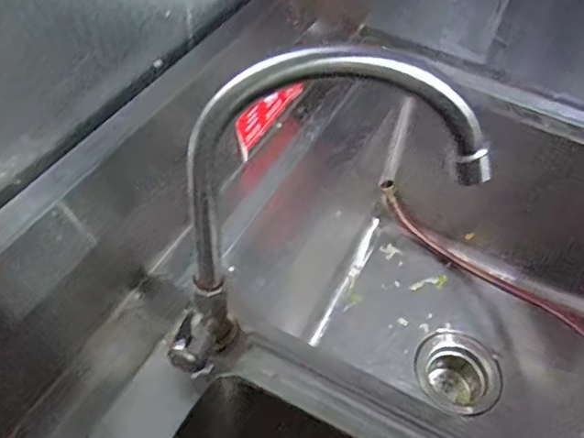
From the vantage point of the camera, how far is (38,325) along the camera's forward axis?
1.367ft

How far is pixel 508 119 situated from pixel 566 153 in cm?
7.9

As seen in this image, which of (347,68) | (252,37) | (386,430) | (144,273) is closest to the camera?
(347,68)

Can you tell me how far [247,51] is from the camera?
694 mm

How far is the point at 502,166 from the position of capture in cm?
73.9

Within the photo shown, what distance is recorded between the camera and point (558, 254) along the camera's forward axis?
2.534 feet

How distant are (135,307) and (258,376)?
113mm

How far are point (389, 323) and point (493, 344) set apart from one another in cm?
13.8

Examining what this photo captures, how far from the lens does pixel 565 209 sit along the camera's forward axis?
737mm

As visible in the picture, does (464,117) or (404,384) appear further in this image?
(404,384)

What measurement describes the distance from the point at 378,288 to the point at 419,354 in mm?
105

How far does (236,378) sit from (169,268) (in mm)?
109

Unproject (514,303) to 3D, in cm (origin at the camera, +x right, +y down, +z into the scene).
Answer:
(30.2, 11.5, 76.5)

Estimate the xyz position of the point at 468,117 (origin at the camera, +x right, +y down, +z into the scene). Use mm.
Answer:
(89, -51, 283)

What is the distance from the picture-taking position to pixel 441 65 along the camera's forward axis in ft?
2.337

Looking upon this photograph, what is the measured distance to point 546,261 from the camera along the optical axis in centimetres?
78.4

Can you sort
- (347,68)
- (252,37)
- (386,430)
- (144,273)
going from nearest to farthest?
(347,68)
(386,430)
(144,273)
(252,37)

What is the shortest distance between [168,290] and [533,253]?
1.799 ft

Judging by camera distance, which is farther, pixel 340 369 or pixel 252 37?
pixel 252 37

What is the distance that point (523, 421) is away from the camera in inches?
27.48

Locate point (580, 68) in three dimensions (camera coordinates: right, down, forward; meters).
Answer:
(0.493, -0.257, 0.963)

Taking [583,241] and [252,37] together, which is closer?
[252,37]

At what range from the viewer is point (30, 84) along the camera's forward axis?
2.127ft
